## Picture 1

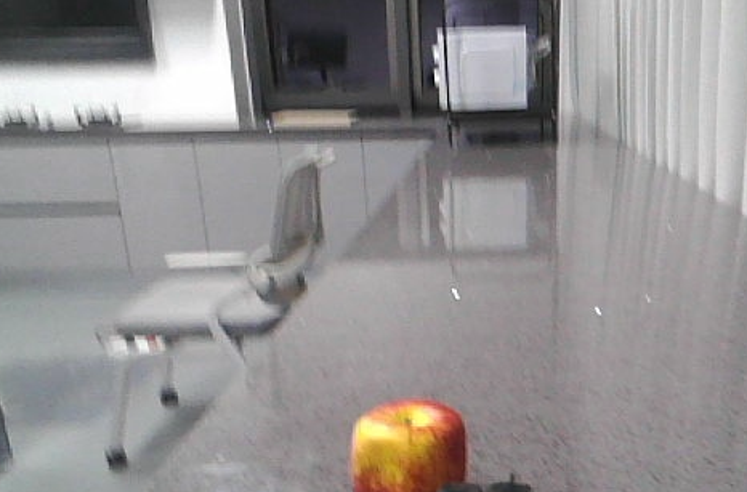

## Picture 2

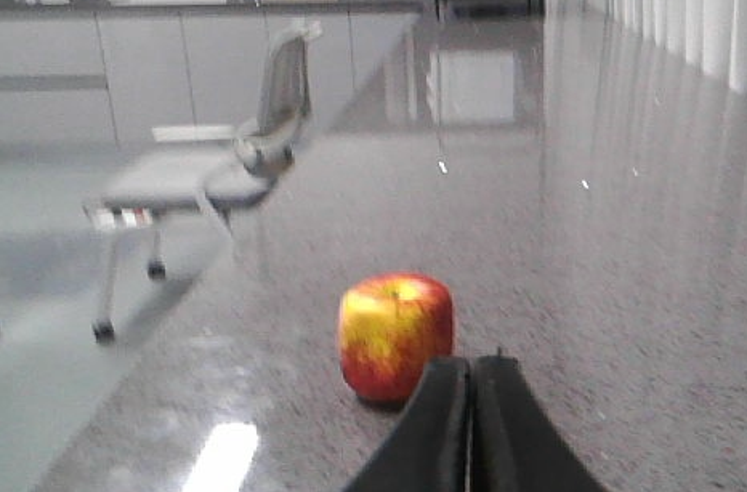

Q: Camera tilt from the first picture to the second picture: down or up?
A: Down
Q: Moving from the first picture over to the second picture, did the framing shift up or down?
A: Down
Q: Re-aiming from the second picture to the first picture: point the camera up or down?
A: Up
